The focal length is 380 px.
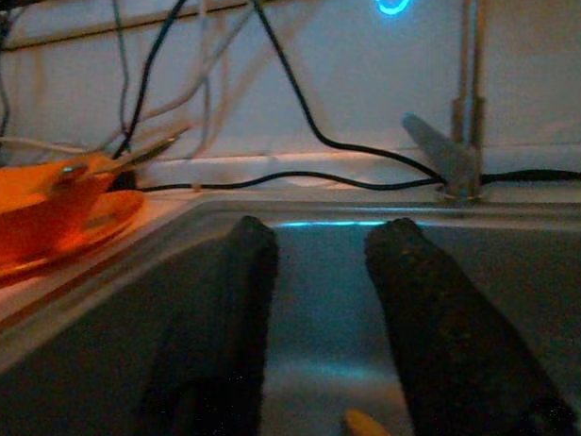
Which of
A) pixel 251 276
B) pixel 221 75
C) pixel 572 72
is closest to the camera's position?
pixel 251 276

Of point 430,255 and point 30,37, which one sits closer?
point 430,255

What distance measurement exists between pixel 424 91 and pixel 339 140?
0.098m

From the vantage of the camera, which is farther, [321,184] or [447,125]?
[321,184]

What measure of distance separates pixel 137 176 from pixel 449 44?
15.95 inches

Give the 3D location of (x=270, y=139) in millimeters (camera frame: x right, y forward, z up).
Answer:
(-24, 442, 92)

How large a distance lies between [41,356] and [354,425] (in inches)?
9.87

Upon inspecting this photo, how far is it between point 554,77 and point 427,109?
0.110m

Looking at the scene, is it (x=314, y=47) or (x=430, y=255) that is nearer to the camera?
(x=430, y=255)

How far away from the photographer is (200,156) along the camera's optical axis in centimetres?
48.2

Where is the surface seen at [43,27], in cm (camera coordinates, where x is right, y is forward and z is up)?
(-30.3, 46.0, 23.3)

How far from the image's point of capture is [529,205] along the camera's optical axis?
12.22 inches

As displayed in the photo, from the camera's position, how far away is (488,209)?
0.315 metres

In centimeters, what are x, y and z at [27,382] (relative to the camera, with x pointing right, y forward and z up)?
(-14.4, 20.8, -9.0)

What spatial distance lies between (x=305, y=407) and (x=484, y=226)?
0.749 feet

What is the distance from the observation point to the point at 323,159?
1.377ft

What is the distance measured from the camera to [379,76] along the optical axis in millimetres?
368

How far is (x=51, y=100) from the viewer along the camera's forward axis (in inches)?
20.15

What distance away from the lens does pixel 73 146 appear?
52.5cm

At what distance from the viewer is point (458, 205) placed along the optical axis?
12.90 inches

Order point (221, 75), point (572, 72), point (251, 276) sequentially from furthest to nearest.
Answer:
point (221, 75)
point (572, 72)
point (251, 276)

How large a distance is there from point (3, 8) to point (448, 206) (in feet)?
1.863

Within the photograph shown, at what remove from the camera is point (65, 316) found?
0.788 ft
